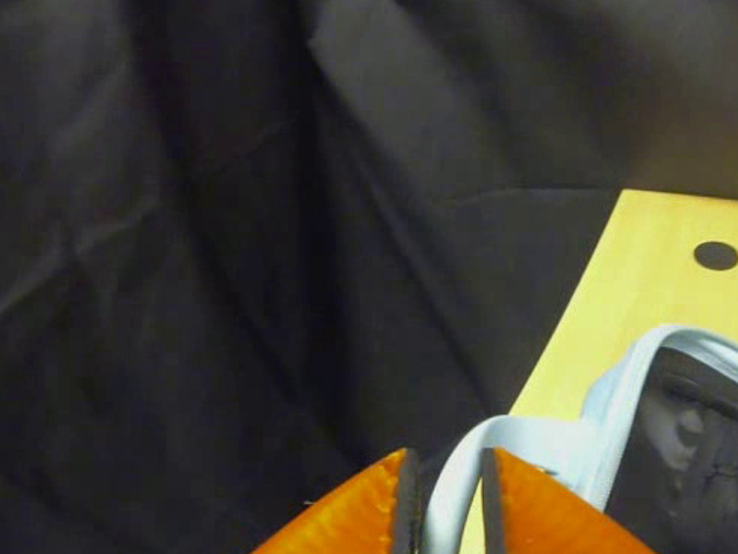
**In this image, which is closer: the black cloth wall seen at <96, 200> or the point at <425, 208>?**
black cloth wall seen at <96, 200>

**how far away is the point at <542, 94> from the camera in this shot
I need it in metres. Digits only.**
0.553

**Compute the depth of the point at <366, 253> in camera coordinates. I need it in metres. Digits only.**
0.755

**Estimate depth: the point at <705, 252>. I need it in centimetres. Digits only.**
44.6

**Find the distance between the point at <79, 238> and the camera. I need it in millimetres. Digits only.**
398

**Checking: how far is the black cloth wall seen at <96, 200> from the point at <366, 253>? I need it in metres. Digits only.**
0.436

